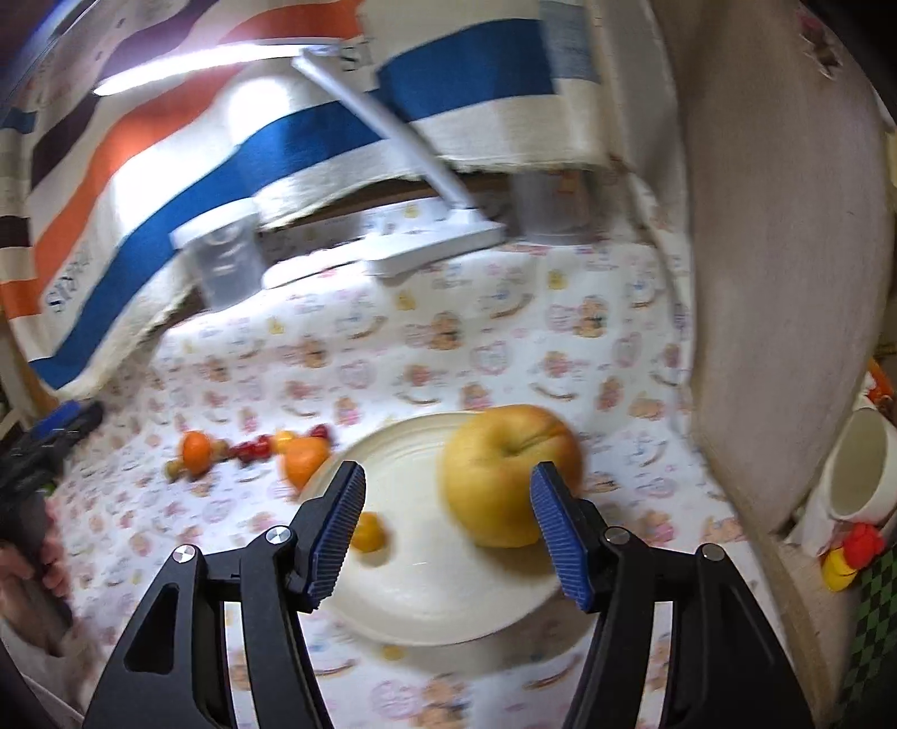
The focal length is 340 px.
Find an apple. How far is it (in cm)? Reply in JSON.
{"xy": [490, 456], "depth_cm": 17.9}
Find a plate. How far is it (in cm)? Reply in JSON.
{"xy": [434, 588], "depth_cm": 18.3}
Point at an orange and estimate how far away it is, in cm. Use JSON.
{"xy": [303, 454], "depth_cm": 25.9}
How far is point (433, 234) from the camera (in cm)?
28.1
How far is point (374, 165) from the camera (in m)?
0.324
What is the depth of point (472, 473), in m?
0.175
